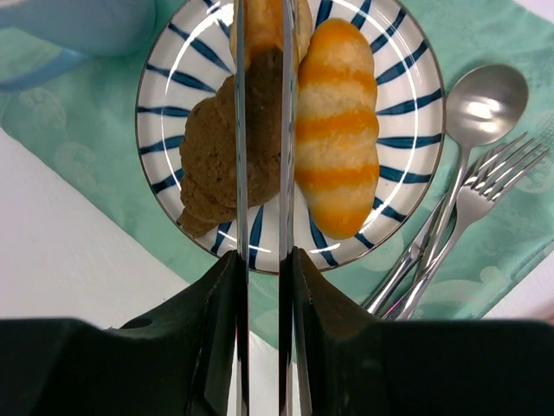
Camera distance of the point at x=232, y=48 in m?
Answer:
0.208 m.
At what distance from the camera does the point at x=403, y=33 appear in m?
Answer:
0.215 m.
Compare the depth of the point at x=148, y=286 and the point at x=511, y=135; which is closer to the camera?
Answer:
The point at x=511, y=135.
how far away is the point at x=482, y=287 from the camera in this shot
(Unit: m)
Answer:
0.221 m.
